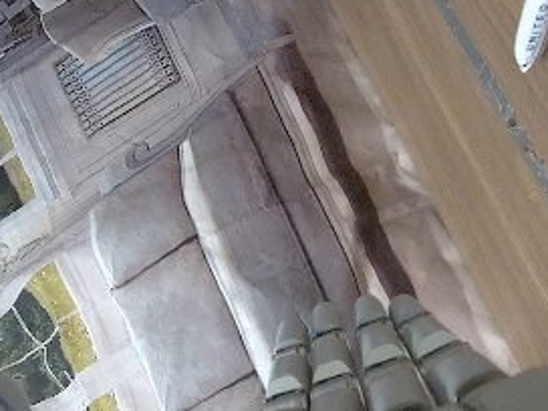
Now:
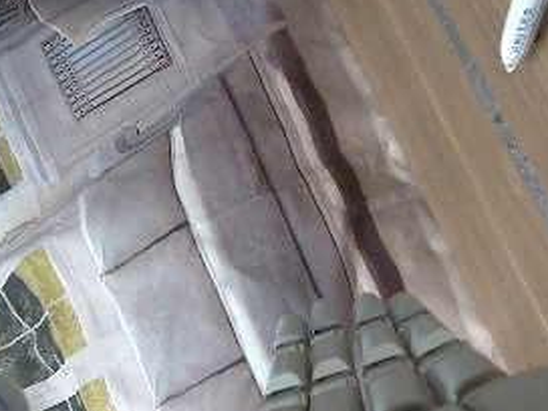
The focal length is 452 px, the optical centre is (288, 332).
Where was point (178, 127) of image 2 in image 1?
[187, 142]
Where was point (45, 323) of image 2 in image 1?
[55, 338]
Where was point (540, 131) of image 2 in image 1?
out of view
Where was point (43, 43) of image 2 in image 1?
[55, 63]
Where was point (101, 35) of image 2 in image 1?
[112, 54]
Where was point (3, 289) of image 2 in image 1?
[14, 305]
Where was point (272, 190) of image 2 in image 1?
[282, 202]
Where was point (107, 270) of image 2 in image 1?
[118, 285]
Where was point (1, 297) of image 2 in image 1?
[12, 313]
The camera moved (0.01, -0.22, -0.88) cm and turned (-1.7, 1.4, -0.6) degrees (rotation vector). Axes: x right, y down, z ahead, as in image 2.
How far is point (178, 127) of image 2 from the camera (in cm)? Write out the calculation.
In image 1: (187, 142)
Lens distortion: small, but non-square pixels can throw off triangulation
Depth by eye ≈ 63.8 cm
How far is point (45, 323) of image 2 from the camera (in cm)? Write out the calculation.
In image 1: (55, 338)
Lens distortion: small
Corrected for the turn = (55, 338) rotated by (1.7, -1.4, 0.6) degrees = (41, 322)
Disparity in x = 41 - 45 = -4 px, too small to triangulate
Depth by eye ≈ 66.3 cm
